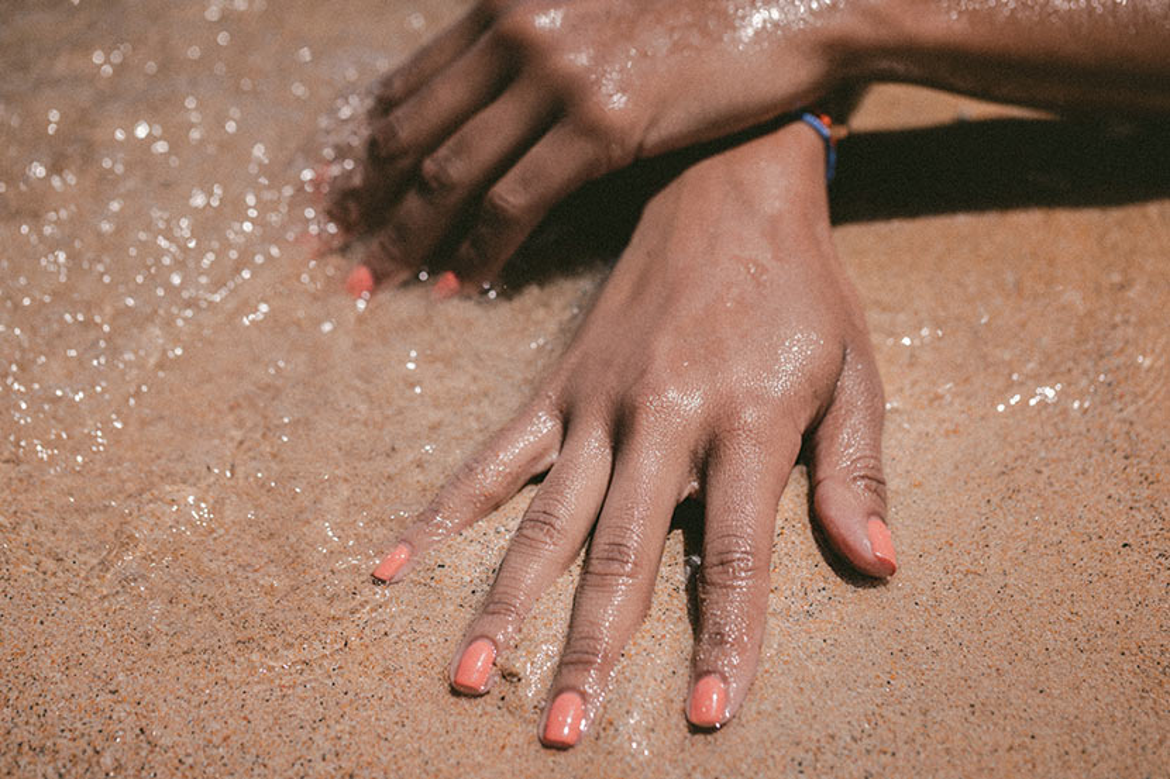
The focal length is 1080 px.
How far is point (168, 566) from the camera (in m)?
0.234
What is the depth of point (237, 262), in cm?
30.1
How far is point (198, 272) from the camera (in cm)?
29.7
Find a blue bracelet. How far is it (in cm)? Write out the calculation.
Pixel: (828, 142)
Edge pixels: (811, 111), (832, 182)
Size in pixels = sqrt((832 - 811)^2 + (182 - 111)^2) = 74 px
Actual size: about 2.0 cm
Depth = focal length * actual size / size in pixels = 1080 * 2.0 / 74 = 29.2 cm
